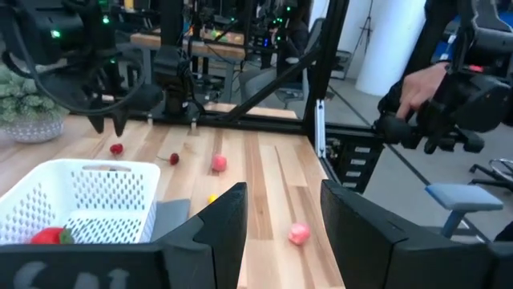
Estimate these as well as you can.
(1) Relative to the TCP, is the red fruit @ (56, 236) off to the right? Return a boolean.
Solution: false
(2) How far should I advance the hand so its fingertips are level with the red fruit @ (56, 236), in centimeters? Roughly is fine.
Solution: 15 cm
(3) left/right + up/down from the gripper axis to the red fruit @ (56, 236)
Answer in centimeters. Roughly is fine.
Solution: left by 25 cm, down by 14 cm
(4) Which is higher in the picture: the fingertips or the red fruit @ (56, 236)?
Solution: the fingertips
